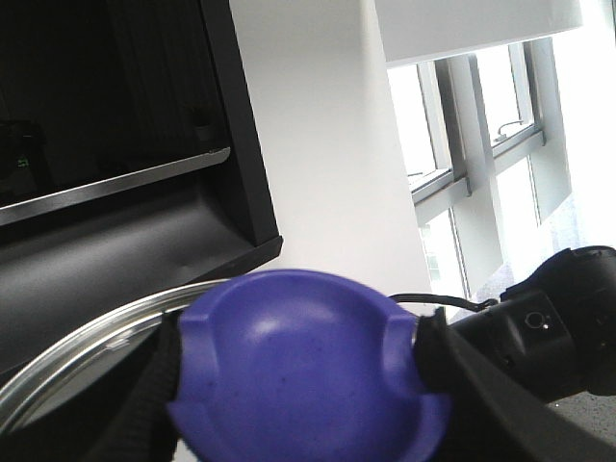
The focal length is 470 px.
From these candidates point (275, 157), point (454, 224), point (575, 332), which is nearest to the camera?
point (575, 332)

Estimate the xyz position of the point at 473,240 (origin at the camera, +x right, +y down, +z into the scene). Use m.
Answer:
(0.602, 0.104, 1.741)

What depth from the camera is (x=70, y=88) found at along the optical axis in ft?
1.453

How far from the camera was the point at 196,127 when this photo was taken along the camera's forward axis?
0.463 m

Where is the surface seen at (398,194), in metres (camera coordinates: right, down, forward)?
(0.148, -0.028, 0.777)

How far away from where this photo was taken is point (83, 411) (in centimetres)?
7.1

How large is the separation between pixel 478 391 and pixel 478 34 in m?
1.359

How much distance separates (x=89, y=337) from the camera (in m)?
0.176

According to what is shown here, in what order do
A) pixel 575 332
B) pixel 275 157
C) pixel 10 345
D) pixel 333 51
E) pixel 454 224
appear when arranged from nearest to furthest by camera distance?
pixel 575 332 → pixel 10 345 → pixel 275 157 → pixel 333 51 → pixel 454 224

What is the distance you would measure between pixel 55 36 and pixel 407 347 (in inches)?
17.75

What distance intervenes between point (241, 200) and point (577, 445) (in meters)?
0.428

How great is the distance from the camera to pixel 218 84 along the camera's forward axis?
432mm

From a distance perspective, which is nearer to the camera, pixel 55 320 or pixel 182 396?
pixel 182 396

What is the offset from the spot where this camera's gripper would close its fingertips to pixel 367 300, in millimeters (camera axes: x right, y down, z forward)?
(15, -11, 1)

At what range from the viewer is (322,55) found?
0.644 m

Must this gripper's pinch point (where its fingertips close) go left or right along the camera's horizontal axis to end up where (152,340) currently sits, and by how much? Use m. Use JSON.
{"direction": "left", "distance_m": 0.032}

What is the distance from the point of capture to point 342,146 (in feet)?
2.205

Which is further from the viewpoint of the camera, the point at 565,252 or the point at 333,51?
the point at 333,51

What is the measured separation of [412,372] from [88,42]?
1.502 feet

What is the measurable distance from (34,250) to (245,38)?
0.325m

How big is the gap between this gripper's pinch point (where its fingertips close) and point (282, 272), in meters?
0.019

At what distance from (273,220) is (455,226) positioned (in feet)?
4.537

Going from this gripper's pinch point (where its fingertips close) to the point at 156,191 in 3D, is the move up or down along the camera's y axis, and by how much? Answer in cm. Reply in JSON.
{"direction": "up", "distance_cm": 5.3}

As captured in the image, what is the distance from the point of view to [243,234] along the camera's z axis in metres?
0.493

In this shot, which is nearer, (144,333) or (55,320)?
(144,333)

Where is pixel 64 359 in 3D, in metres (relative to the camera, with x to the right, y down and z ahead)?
(-0.088, 0.053, 0.172)

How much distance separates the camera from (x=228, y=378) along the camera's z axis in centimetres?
10.2
